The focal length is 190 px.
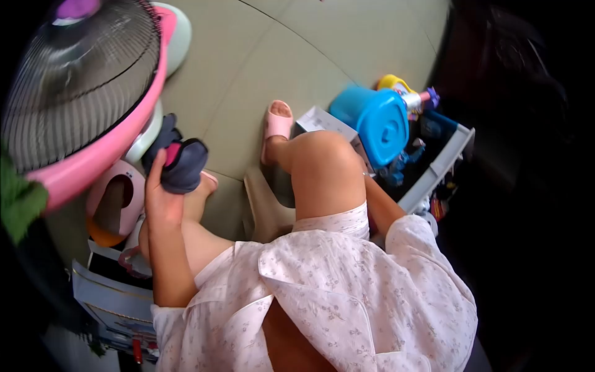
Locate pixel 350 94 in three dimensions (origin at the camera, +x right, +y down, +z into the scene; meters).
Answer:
(0.219, -0.313, 0.600)

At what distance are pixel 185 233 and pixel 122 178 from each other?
1.395ft

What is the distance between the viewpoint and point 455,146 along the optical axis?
0.609 m

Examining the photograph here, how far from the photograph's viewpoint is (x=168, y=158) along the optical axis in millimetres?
256

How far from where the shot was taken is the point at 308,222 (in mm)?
358

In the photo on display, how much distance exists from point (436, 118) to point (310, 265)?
42.61 inches

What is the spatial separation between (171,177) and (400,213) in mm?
453

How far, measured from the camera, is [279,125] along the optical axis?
0.662 m

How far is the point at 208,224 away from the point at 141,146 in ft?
2.566

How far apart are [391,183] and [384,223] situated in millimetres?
756

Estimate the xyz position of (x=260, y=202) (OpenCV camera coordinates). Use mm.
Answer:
(-91, 64, 611)

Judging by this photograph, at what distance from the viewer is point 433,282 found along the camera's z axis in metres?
0.134

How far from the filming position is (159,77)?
22.6 centimetres

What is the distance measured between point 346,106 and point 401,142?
258mm

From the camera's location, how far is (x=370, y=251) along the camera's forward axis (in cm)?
20.0

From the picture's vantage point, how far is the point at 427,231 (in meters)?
0.258

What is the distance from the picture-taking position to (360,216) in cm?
32.9

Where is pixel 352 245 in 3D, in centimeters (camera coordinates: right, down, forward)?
(7.9, 7.8, 22.0)
